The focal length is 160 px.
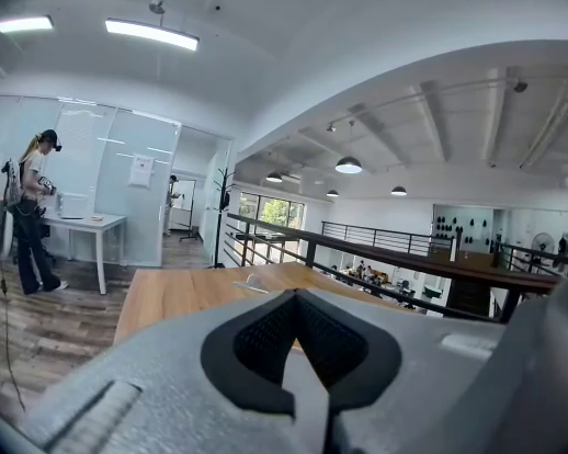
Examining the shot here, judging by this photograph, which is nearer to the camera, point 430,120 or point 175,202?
point 430,120

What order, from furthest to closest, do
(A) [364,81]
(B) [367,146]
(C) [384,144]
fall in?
(B) [367,146] > (C) [384,144] > (A) [364,81]

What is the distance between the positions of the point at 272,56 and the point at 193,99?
1.533 metres

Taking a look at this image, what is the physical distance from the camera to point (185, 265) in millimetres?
2857

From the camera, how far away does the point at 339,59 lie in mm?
1040

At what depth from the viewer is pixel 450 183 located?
3960 millimetres

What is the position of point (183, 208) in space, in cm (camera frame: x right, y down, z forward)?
(-292.3, -47.4, 446.3)

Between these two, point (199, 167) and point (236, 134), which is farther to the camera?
point (199, 167)

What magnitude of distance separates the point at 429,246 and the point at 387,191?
8.713ft

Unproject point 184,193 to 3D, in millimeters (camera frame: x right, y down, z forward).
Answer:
(-2885, -911, 4399)

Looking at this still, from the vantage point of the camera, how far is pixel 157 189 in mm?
2256

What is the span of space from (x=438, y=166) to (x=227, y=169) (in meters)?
6.686

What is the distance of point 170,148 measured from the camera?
2242 mm

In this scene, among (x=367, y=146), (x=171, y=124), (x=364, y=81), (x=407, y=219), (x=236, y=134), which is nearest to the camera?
(x=364, y=81)

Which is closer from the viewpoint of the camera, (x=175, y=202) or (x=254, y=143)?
(x=254, y=143)

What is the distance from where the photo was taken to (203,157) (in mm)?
4683

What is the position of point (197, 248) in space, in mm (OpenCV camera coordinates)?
(-2199, 574, 4054)

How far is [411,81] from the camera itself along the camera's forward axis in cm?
68.6

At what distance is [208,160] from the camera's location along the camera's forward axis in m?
4.812

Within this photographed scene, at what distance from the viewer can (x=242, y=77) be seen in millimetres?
2388

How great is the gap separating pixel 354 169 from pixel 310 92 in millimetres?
1976

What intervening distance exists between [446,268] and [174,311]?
1120mm

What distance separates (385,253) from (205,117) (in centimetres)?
326.4
